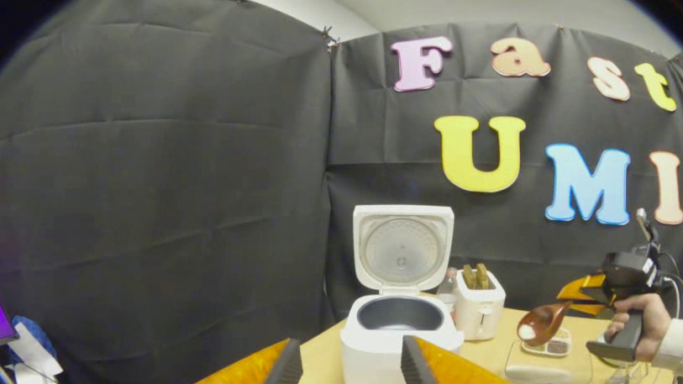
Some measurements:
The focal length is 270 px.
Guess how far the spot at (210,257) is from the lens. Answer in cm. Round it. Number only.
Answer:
81
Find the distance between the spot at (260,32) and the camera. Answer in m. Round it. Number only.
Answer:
0.97
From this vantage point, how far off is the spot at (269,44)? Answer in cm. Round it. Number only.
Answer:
102
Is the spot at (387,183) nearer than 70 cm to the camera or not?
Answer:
No
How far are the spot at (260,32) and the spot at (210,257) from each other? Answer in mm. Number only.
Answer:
1085
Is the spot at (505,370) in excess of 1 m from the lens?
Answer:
No
